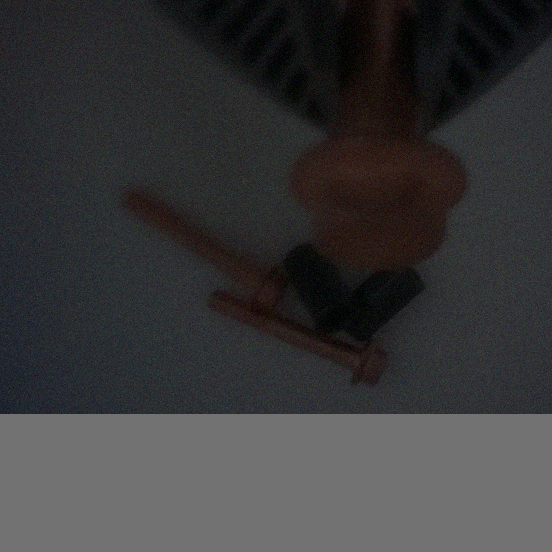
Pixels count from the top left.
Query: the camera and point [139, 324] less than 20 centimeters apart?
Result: nope
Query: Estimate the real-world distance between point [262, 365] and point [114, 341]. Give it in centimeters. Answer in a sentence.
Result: The Euclidean distance from point [262, 365] to point [114, 341] measures 11.6 centimeters.
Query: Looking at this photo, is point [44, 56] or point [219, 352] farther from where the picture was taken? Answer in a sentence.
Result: Depth comparison of point [44, 56] and point [219, 352]: the farther is point [44, 56].
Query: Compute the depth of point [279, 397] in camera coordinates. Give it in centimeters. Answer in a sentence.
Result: Point [279, 397] lies at roughly 30.6 centimeters from the camera.
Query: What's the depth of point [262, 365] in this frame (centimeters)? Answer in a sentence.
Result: The distance from the camera to point [262, 365] is 31.2 centimeters.
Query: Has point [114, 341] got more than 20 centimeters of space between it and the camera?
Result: yep
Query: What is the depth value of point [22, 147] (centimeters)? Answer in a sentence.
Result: The z-distance from the camera to point [22, 147] is 33.2 centimeters.
